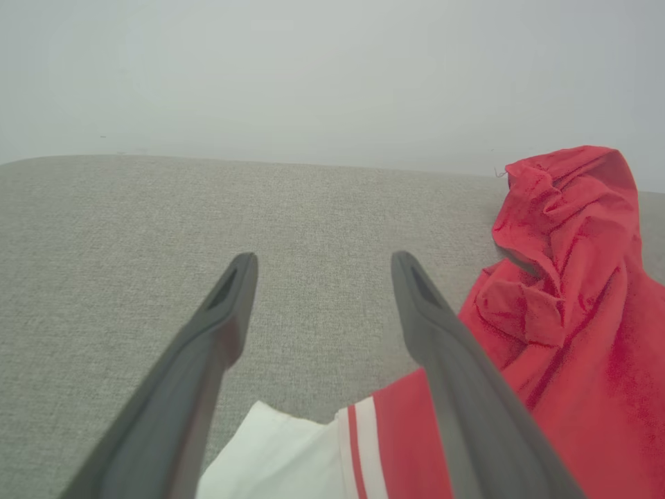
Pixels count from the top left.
Find the distance between the point at pixel (595, 333) and the camera. Use inches. Format: JSON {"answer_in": 7.1}
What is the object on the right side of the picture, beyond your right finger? A crumpled red cloth
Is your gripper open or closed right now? Open
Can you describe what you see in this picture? Two grey gripper fingers reach over a grey fabric-like surface with a crumpled red cloth on the right, red and white striped fabric at the bottom, and a pale wall behind.
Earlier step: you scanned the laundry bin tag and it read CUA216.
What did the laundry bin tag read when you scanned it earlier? The laundry bin tag read CUA216.
